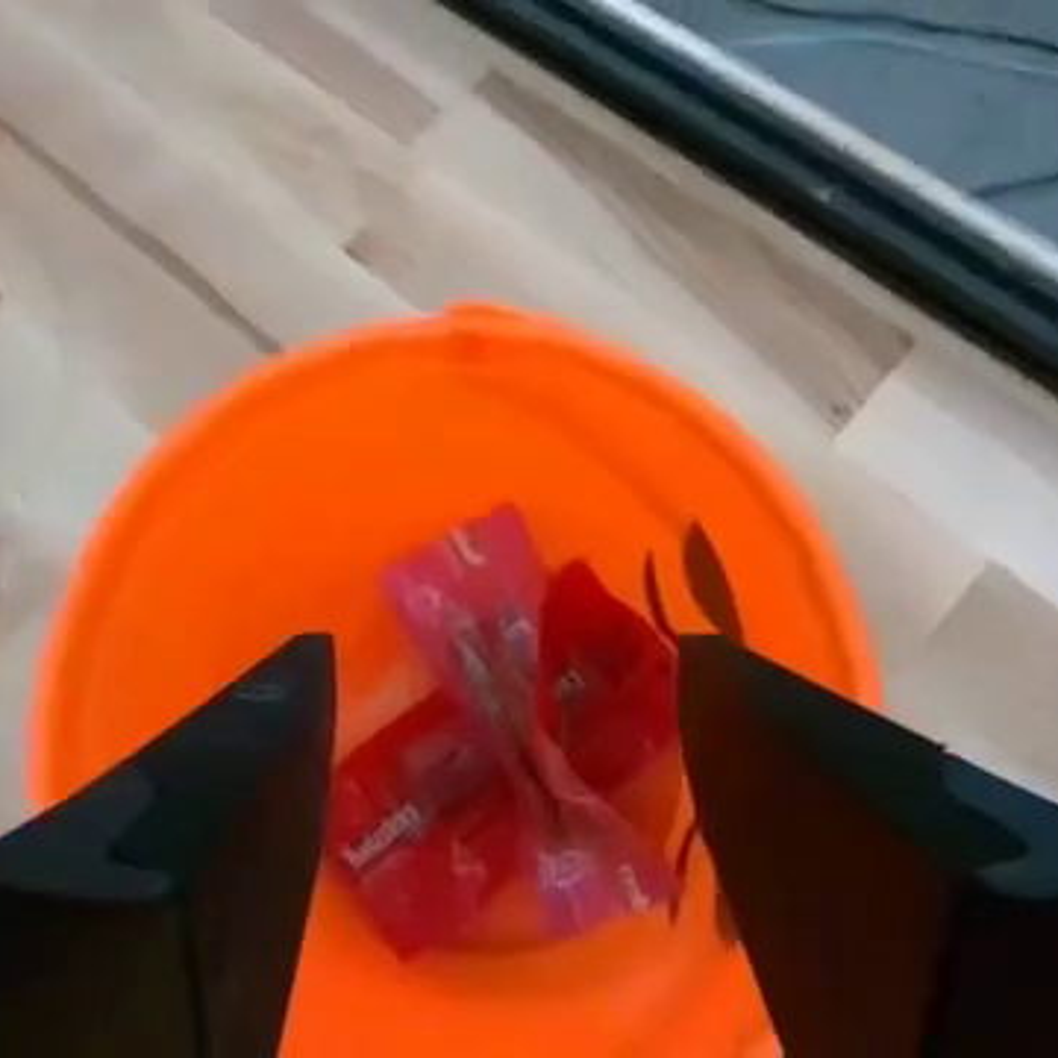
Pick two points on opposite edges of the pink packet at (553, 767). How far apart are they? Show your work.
Physical size ≈ 10.2 cm
Edge pixels: (445, 536), (621, 911)
Apparent size = √((621 − 445)² + (911 − 536)²) = 414 px
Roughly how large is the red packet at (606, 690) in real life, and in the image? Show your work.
Physical size ≈ 4.7 cm
Edge pixels: (542, 618), (661, 752)
Apparent size = √((661 − 542)² + (752 − 618)²) = 179 px
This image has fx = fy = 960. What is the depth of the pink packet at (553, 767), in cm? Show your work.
Depth = focal length × physical size / apparent size = 960 × 10.2 / 414 = 23.7 cm
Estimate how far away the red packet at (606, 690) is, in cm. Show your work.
Depth = focal length × physical size / apparent size = 960 × 4.7 / 179 = 25.2 cm
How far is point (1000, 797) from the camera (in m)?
0.069
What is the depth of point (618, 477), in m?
0.209
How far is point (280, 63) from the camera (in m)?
0.349
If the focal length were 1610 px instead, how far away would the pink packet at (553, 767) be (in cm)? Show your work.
Depth = focal length × physical size / apparent size = 1610 × 10.2 / 414 = 39.7 cm
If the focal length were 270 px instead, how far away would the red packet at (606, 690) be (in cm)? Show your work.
Depth = focal length × physical size / apparent size = 270 × 4.7 / 179 = 7.1 cm
